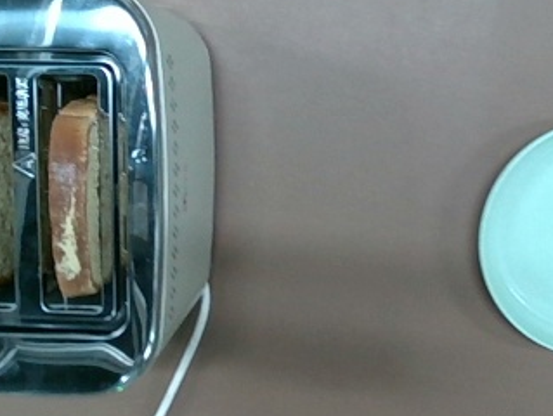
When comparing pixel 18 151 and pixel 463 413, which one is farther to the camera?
pixel 463 413

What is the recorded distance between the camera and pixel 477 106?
1.777 ft

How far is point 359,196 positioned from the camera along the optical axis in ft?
1.85

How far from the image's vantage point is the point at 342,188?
0.56 m

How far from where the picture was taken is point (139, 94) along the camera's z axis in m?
0.38

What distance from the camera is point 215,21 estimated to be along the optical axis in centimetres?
54.9

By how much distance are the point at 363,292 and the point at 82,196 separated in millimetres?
296

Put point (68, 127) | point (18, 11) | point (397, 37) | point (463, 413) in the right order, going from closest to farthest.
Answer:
point (68, 127), point (18, 11), point (397, 37), point (463, 413)

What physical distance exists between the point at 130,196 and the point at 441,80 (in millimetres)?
282

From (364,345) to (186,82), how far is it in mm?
279

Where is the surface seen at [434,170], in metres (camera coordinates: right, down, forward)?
(0.132, -0.031, 0.554)

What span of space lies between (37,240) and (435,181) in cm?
31.6

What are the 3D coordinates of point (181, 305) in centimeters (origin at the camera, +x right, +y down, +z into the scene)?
(-6.5, 6.7, 47.2)

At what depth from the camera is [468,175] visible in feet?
1.81

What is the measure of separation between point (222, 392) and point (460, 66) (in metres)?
0.35

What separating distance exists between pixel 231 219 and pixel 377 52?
0.607 feet

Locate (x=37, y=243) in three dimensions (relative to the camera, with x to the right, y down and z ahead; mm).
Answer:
(-140, 20, 403)

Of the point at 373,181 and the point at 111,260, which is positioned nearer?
the point at 111,260

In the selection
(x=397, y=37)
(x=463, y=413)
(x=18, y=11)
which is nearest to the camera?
(x=18, y=11)

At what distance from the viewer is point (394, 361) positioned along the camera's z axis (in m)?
0.59

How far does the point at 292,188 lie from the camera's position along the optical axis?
568mm

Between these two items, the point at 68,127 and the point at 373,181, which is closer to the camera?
the point at 68,127

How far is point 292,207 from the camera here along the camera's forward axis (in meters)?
0.57
